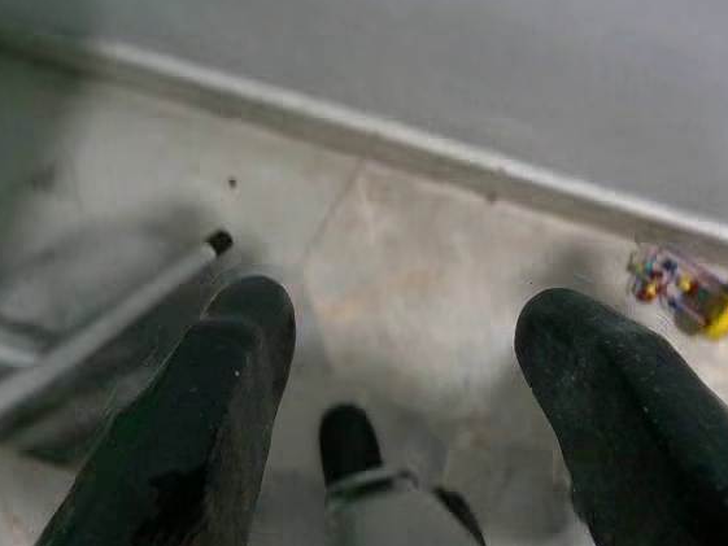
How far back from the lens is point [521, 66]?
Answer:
About 17.3in from the camera.
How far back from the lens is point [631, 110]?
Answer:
About 17.7in from the camera.
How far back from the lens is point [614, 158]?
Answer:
About 20.9in from the camera.
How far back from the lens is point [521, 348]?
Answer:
About 4.0in from the camera.
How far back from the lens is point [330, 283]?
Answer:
About 27.1in from the camera.
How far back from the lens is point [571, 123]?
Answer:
About 19.5in from the camera.
